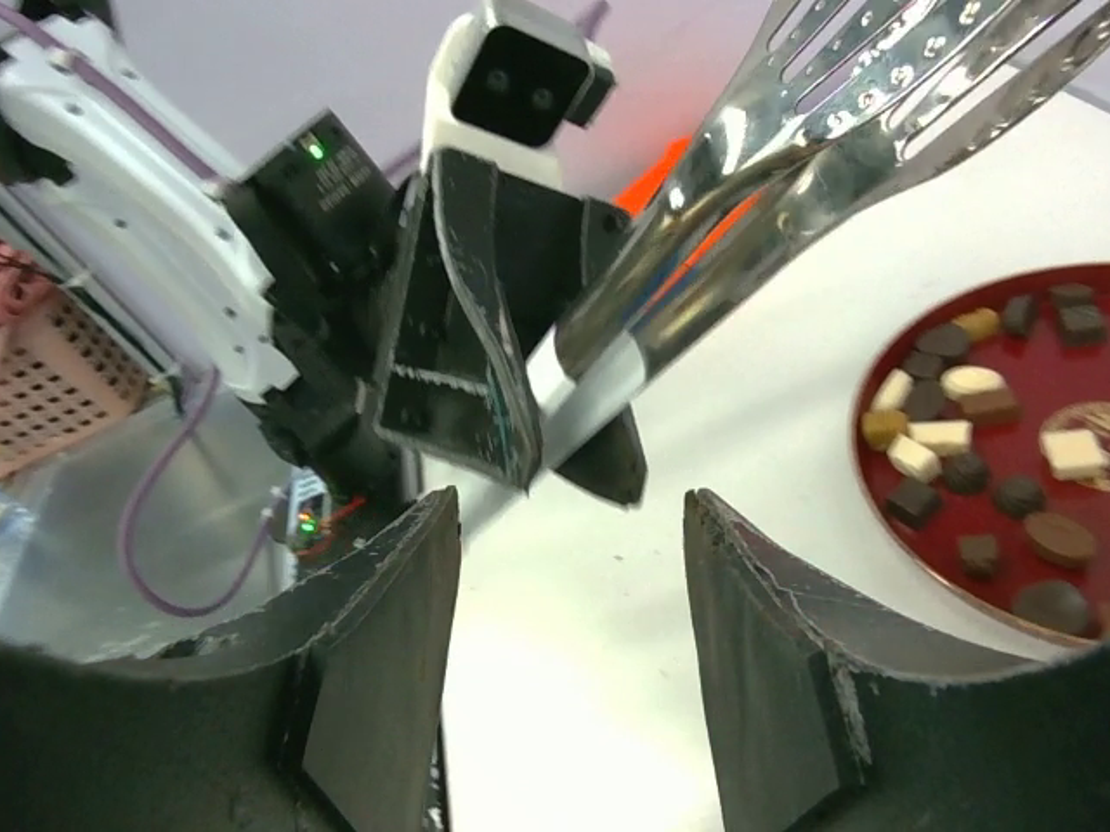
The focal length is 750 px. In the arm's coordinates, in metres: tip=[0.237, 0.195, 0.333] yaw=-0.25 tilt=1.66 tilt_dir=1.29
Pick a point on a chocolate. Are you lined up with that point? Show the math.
Chocolate: pixel (1064, 541)
Where the gripper would land if lowered vertically: below the image
Offset right in the image ≈ 0.187 m
Offset up in the image ≈ 0.150 m
Image right, in the arm's axes = (cos(yaw), sin(yaw)) = (cos(-0.25), sin(-0.25)) = (0.969, -0.247)
Image up, in the arm's axes = (-sin(yaw), cos(yaw)) = (0.247, 0.969)
Move = offset right · image right + offset up · image up = 0.187 · (0.969, -0.247) + 0.150 · (0.247, 0.969) = (0.218, 0.099) m
Goal = tip + move = (0.237, 0.195) + (0.218, 0.099) = (0.455, 0.294) m
Distance to move = √(0.218² + 0.099²) = 0.239 m
Lined up (within 0.02 m)? 0.239 ≥ 0.02, so no
